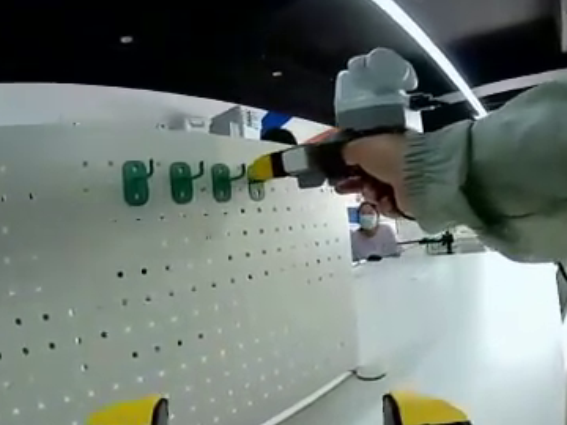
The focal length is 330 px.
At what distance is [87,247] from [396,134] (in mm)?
282

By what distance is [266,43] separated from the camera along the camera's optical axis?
2871mm

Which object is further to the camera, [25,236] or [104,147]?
[104,147]

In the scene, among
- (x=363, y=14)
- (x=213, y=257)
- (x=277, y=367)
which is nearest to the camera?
(x=213, y=257)

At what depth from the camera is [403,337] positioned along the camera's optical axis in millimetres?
640

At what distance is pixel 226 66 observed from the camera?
10.020ft

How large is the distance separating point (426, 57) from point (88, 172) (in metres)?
4.188

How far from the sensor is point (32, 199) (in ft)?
0.725

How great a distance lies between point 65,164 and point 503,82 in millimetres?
5618

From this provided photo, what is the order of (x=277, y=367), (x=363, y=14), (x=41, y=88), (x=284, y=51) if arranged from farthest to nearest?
1. (x=284, y=51)
2. (x=363, y=14)
3. (x=41, y=88)
4. (x=277, y=367)

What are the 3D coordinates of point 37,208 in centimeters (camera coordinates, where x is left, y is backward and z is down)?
(20.5, -22.4, -0.8)

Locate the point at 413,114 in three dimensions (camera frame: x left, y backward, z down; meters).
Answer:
(-0.116, -0.276, -0.090)

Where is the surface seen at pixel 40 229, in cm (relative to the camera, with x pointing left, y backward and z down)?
(20.2, -22.4, 0.9)

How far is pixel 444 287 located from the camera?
3.411ft

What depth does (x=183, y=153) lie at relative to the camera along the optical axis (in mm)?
335

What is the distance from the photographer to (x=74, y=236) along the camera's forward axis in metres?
0.246

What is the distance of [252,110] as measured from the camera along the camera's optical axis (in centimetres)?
367.8

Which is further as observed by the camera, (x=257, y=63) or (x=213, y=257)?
(x=257, y=63)

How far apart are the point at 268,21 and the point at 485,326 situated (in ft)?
9.237

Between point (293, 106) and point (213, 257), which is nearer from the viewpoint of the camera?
point (213, 257)

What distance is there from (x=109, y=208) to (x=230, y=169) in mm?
150

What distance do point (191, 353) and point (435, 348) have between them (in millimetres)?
464

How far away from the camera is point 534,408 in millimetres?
270
